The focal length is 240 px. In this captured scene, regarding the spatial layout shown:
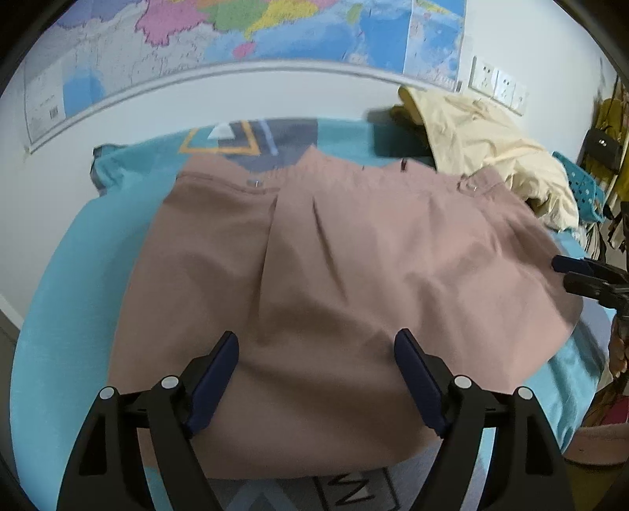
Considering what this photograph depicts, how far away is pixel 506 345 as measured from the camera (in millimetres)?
106

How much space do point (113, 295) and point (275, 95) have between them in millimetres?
370

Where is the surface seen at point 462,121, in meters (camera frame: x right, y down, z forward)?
(0.234, -0.243, 0.274)

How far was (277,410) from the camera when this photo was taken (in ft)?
0.309

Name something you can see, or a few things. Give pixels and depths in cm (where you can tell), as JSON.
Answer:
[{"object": "snap button", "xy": [255, 181], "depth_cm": 20.3}, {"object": "bed", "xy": [59, 314]}]

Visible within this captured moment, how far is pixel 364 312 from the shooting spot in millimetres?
123

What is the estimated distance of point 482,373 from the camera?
0.095 m

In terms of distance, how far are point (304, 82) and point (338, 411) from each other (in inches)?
17.15

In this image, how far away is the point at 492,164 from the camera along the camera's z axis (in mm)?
290

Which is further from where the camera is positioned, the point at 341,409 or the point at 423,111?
the point at 423,111

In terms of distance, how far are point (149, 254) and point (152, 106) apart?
34.5cm

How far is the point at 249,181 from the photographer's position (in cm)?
20.0

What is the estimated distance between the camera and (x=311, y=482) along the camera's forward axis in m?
0.085

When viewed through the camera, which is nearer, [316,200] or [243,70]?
[316,200]

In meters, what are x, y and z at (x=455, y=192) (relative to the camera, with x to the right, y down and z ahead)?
(0.170, -0.101, 0.246)

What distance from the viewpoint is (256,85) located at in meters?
0.297

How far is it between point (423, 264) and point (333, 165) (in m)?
0.146

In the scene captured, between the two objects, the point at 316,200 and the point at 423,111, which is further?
the point at 423,111
